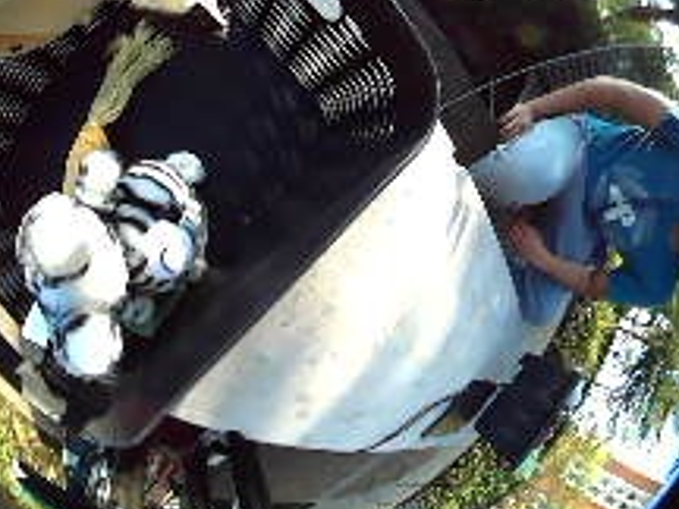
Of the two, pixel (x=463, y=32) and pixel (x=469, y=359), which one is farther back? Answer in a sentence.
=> Pixel (x=463, y=32) is the more distant one.
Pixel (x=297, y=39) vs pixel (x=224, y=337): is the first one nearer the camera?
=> No
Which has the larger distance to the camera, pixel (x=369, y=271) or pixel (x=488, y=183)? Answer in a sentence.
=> The more distant is pixel (x=488, y=183).
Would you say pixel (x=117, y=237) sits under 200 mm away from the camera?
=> Yes
